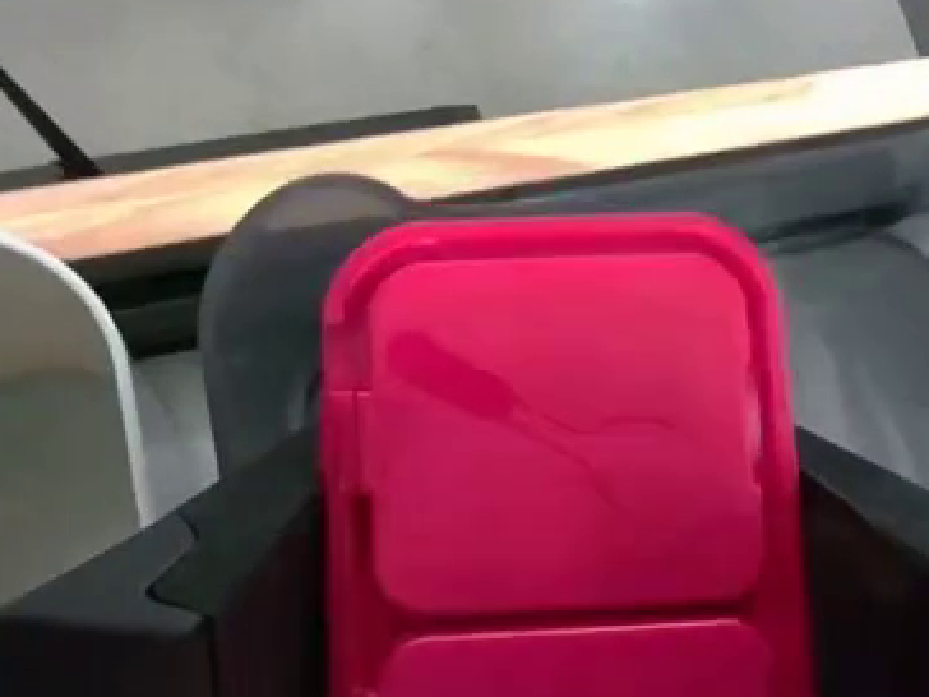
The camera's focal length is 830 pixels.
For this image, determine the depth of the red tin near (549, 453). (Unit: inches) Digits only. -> 3.1
